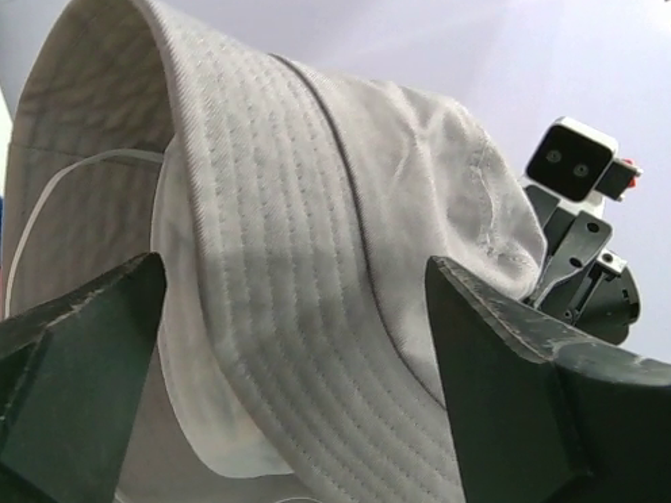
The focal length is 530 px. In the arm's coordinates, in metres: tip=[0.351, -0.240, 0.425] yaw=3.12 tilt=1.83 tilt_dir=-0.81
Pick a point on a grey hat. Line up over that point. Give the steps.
Grey hat: at (322, 284)
Going straight down, the gripper lands at: (292, 266)
Gap right in the image ≈ 0.005 m
Gap up in the image ≈ -0.011 m
Image right, in the arm's axes = (cos(yaw), sin(yaw)) = (cos(3.12), sin(3.12)) = (-1.000, 0.022)
Image up, in the arm's axes = (-sin(yaw), cos(yaw)) = (-0.022, -1.000)
Move = gap right × image right + gap up × image up = 0.005 × (-1.000, 0.022) + (-0.011) × (-0.022, -1.000) = (-0.005, 0.011) m
Goal = tip + move = (0.351, -0.240) + (-0.005, 0.011) = (0.346, -0.229) m
Length of the move = √((-0.005)² + 0.011²) = 0.012 m
Lined up before moving (within 0.02 m)? 0.012 < 0.02, so yes
